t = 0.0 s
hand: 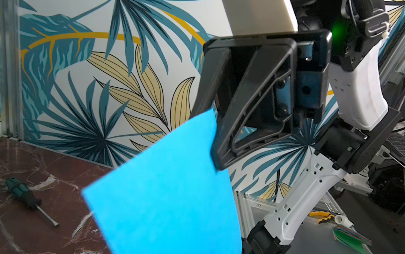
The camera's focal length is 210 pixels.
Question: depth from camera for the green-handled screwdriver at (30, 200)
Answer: 49.8cm

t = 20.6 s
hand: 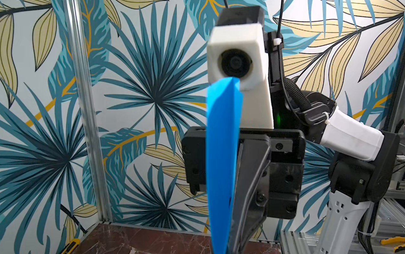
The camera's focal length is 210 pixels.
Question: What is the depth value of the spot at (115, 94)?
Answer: 80.6cm

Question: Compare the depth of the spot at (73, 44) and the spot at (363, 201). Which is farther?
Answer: The spot at (73, 44)

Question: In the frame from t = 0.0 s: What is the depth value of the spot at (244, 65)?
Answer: 16.3cm

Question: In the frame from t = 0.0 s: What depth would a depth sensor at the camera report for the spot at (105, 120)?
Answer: 73.0cm

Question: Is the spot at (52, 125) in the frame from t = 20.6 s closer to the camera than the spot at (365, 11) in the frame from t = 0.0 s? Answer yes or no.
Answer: No

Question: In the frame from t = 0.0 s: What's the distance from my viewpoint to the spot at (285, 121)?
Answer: 16.5cm

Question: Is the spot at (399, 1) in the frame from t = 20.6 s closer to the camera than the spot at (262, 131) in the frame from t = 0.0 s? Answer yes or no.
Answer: No

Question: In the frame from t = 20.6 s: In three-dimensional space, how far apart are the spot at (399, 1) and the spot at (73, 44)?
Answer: 99.3cm

